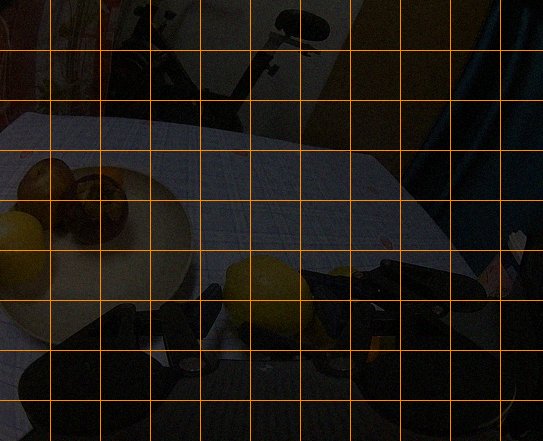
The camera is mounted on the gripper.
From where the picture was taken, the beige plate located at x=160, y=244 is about 203 millimetres away.
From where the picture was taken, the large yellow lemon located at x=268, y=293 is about 139 millimetres away.
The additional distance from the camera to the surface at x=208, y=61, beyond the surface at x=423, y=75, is 618 millimetres.
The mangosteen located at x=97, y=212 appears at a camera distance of 147 millimetres.
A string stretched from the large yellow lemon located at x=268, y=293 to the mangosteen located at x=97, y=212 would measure 130 millimetres.
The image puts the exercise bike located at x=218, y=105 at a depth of 939 millimetres.
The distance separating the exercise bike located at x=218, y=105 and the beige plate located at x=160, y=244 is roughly 906 millimetres.
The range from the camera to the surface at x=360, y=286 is 170 millimetres.
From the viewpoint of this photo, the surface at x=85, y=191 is 144 millimetres away.
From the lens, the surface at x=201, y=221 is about 251 millimetres away.
